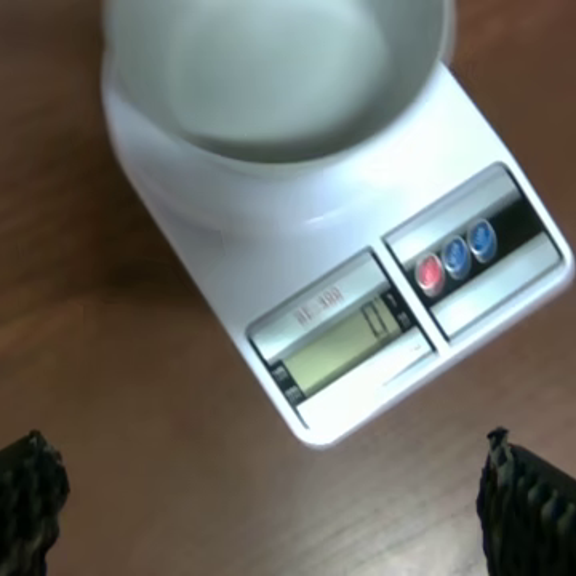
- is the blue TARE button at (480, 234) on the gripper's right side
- Yep
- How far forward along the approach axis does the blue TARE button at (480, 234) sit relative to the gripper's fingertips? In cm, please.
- Around 15 cm
